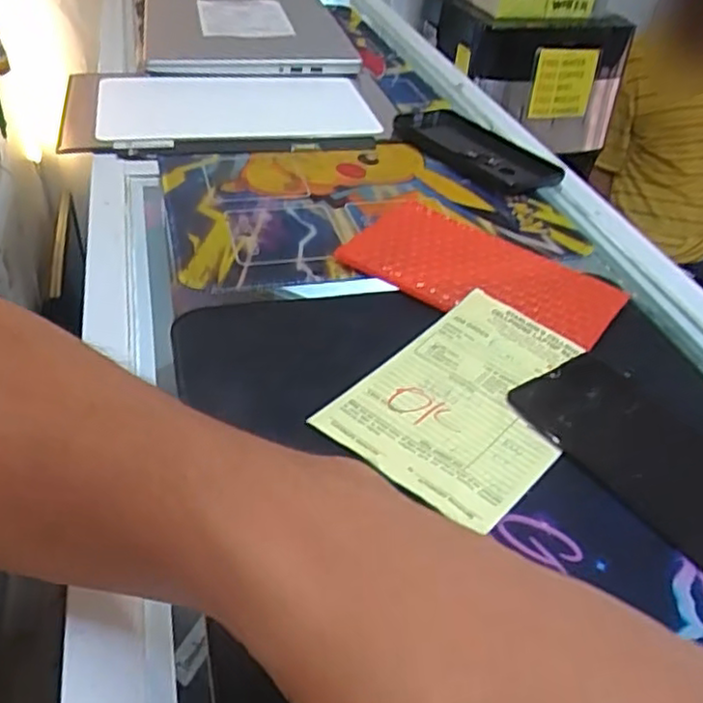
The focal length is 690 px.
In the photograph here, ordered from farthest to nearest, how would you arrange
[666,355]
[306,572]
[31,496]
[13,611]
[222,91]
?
[13,611] > [222,91] > [666,355] > [31,496] > [306,572]

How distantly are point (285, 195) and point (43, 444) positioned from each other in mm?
380

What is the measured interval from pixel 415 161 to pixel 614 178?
1218 mm

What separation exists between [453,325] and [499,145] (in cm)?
28.6

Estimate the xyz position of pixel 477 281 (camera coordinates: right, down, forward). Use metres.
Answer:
(0.082, -0.046, 0.450)

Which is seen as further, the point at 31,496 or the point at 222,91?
the point at 222,91

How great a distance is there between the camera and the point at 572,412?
0.378 metres

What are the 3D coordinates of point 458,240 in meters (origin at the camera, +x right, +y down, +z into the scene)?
(0.075, -0.077, 0.484)

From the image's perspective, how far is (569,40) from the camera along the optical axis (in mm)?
1203

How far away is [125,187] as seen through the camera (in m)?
0.539

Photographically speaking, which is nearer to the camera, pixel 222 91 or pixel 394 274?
pixel 394 274

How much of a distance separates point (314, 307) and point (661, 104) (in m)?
1.449

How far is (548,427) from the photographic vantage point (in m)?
0.371

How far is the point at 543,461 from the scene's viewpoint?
1.132ft

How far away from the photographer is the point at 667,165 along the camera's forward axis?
1.569 m

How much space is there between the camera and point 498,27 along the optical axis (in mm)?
1180

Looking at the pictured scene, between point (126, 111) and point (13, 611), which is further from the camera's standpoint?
point (13, 611)

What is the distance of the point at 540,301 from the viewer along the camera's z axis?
0.436m

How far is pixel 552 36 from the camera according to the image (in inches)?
46.88

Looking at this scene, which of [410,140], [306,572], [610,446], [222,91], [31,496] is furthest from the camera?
[222,91]

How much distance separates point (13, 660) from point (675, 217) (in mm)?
1628

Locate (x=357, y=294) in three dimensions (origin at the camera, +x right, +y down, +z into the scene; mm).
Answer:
(4, -37, 451)

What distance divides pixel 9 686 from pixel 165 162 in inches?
43.57
